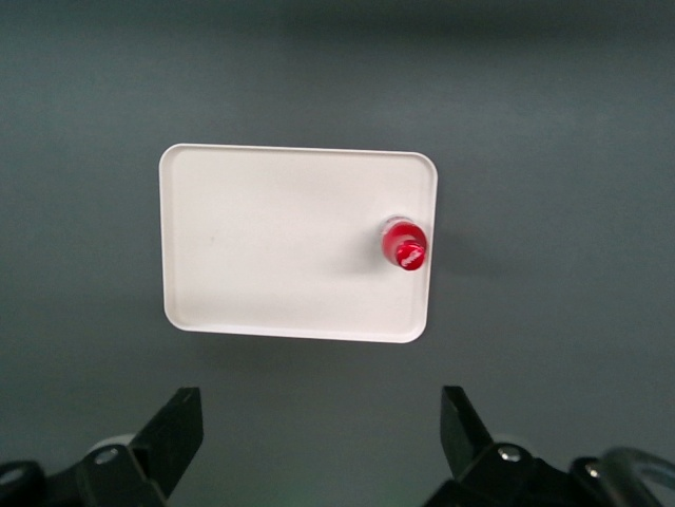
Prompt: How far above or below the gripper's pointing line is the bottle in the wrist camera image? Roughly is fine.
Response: 3 cm up

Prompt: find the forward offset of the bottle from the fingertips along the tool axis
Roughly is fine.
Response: 29 cm

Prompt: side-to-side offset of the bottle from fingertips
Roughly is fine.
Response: 8 cm right

